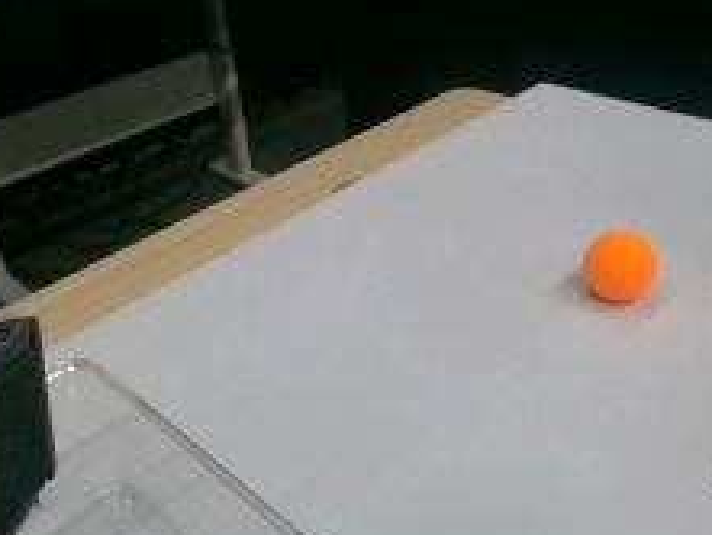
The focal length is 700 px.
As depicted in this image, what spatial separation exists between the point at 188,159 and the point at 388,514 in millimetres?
2018

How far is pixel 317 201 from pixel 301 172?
60mm

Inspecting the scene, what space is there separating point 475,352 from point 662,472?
0.113 m

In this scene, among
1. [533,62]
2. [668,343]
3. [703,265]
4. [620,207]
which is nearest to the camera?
[668,343]

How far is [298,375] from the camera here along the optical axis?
0.384 m

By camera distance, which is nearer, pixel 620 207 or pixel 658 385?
pixel 658 385

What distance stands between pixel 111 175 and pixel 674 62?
5.602 feet

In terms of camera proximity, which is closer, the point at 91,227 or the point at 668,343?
the point at 668,343

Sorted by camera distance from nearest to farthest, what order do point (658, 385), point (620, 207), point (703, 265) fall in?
1. point (658, 385)
2. point (703, 265)
3. point (620, 207)

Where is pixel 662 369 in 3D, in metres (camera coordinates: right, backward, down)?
(0.161, -0.373, 0.054)

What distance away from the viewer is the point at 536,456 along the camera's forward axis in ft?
1.081

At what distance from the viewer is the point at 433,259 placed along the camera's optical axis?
470 millimetres

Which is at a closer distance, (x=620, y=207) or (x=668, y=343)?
(x=668, y=343)

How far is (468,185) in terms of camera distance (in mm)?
550

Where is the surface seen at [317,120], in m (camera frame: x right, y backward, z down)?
(-0.132, -2.375, -0.492)

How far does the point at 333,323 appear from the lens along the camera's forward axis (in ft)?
1.378

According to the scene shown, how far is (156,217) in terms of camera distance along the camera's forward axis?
1906 millimetres

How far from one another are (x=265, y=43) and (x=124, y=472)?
219.8cm

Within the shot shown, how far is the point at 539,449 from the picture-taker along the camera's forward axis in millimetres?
332

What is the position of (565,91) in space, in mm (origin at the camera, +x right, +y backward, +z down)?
(201, -688, -168)

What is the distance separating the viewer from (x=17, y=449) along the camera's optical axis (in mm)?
74

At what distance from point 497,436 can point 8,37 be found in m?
1.694

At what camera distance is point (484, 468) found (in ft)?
1.062
